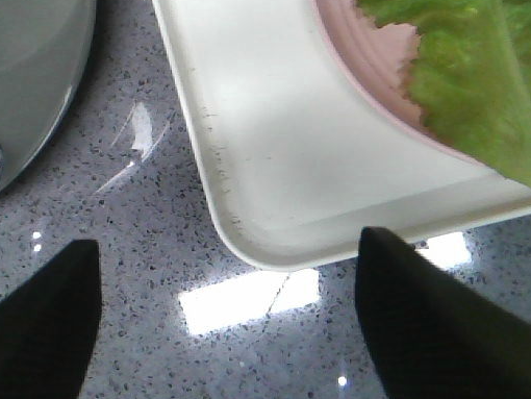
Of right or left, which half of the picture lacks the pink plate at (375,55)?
Left

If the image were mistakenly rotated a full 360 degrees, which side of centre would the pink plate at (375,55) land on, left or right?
Right

